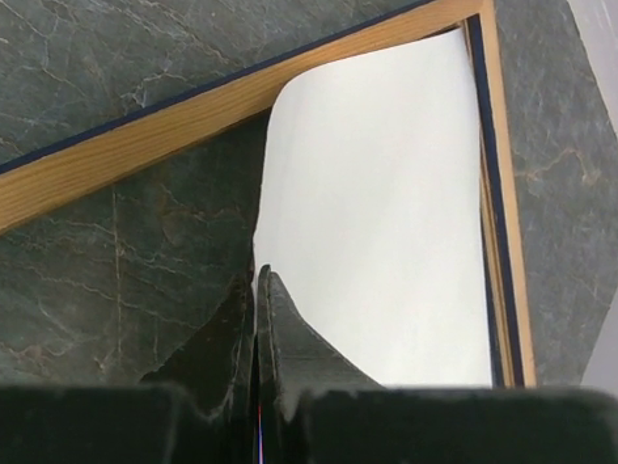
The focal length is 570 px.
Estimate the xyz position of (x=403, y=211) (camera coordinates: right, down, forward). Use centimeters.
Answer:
(5.0, -1.1, 30.9)

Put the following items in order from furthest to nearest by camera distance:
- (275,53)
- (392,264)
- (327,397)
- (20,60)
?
(392,264)
(275,53)
(20,60)
(327,397)

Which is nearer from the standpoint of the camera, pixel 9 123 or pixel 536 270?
pixel 9 123

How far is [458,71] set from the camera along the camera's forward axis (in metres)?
0.318

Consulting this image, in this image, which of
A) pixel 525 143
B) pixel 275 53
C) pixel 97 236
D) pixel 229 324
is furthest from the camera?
pixel 525 143

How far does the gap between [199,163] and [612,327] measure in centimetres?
51.4

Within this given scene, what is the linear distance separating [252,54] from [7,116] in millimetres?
104

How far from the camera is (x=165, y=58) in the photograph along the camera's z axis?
21.1 cm

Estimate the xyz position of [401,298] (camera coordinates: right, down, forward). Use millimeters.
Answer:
(50, 36, 318)

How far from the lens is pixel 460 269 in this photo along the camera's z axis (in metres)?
0.352

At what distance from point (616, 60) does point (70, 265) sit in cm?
46.5

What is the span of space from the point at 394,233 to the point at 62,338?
0.176m

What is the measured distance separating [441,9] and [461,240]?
133mm

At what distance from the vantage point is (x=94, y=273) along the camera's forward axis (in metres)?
0.204

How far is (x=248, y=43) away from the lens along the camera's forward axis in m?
0.236

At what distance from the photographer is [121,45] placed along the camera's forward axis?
19.8cm

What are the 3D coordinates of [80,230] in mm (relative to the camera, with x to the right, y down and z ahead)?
(-82, -1, 198)

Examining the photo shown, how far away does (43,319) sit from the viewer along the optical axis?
0.193 metres

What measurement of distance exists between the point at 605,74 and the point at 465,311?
26.2 cm

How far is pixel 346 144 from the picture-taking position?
27.2 centimetres

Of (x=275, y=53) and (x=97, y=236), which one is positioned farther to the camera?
(x=275, y=53)

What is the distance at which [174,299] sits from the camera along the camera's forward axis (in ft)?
0.752

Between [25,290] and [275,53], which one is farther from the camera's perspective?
[275,53]
